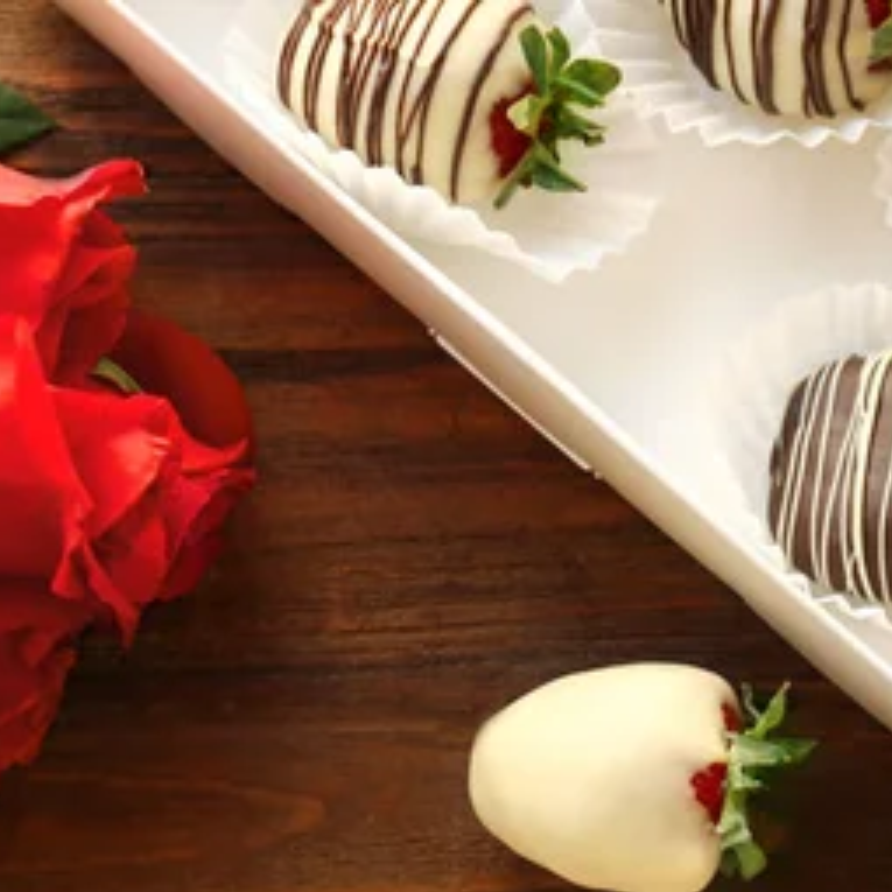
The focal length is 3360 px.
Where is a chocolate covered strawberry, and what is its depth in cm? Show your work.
Position in the image: (631, 778)
Endpoints: (470, 785), (809, 753)
Span in pixels = √((809 − 470)² + (785 − 753)²) = 341 px
True span ≈ 4.9 cm
Distance = focal length × true span ÷ span in pixels = 3360 × 4.9 ÷ 341 = 48.3 cm
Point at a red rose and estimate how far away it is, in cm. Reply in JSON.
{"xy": [54, 477], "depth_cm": 42.8}
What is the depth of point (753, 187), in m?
0.50
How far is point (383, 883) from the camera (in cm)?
51.2
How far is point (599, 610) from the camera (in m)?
0.51
